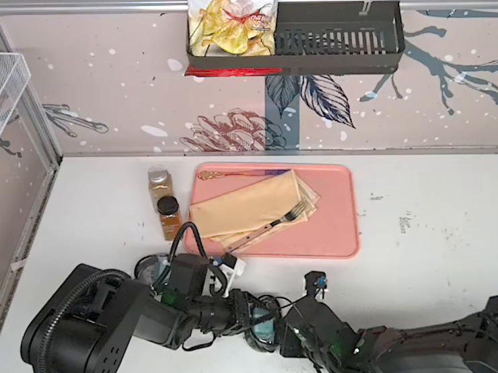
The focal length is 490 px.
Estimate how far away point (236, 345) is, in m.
0.909
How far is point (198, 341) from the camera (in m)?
0.852
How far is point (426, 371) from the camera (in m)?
0.588
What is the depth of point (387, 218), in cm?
110.2
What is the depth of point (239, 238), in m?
1.059
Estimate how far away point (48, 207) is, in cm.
115.0
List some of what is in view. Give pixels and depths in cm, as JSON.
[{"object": "tan spice jar", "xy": [159, 181], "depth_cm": 104.8}]
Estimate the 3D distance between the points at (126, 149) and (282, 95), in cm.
43.0
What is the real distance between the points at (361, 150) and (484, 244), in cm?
37.8
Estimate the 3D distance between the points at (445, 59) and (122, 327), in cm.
90.5
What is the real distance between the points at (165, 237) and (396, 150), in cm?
63.0
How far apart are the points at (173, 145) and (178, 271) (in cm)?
52.7
